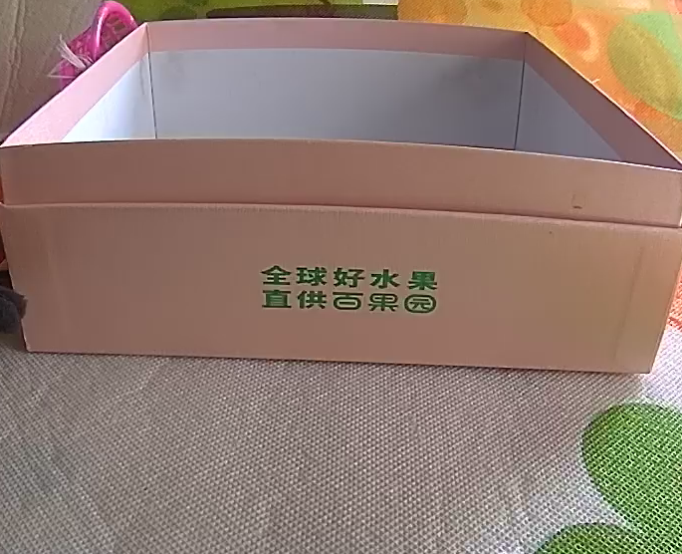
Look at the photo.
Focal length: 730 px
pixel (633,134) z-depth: 23 cm
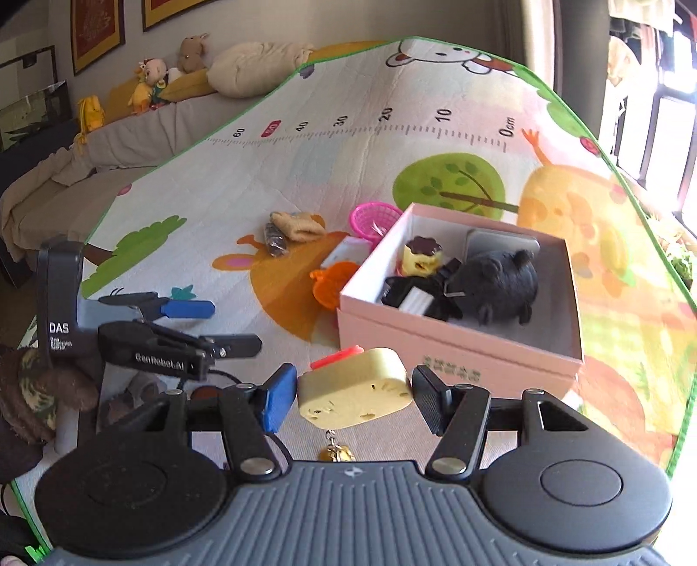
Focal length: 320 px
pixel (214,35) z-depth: 106 cm
